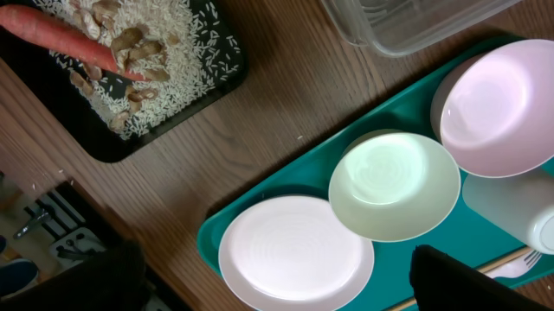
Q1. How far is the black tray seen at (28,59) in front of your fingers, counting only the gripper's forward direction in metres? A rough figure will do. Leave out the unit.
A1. 0.21

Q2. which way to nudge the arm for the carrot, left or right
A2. left

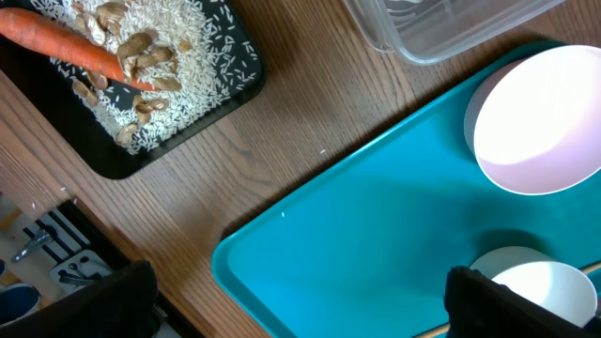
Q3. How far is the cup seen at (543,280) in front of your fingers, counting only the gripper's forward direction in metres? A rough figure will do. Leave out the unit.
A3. 0.19

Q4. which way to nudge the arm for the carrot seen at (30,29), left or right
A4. left

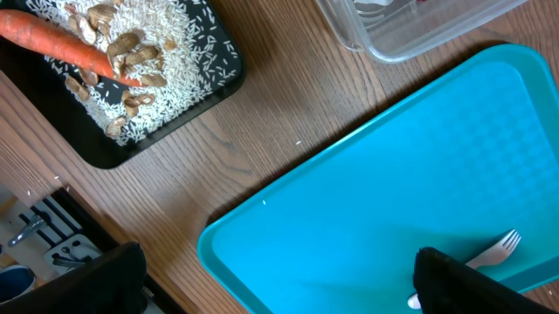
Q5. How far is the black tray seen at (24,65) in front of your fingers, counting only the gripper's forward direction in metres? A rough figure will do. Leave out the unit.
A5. 0.21

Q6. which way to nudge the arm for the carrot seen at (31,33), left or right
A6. left

